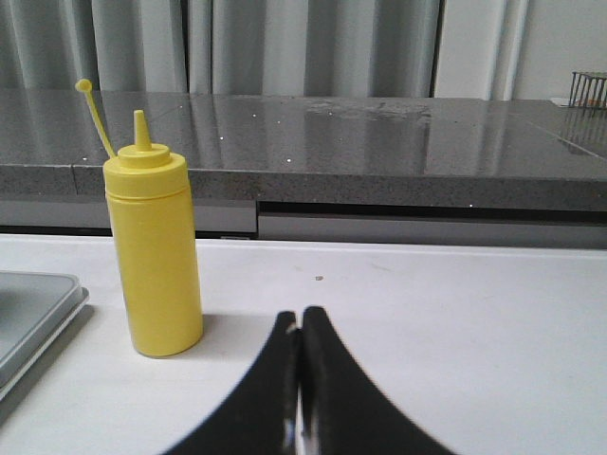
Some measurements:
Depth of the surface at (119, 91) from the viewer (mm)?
Somewhere near 1126 millimeters.
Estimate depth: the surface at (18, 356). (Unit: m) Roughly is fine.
It's 0.35 meters away.
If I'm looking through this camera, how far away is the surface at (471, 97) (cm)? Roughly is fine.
Roughly 112 centimeters from the viewpoint.
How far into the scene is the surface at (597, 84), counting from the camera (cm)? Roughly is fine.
Approximately 101 centimeters.
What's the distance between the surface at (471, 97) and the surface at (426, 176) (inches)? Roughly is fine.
Straight line: 26 inches.
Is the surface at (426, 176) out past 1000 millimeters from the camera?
no
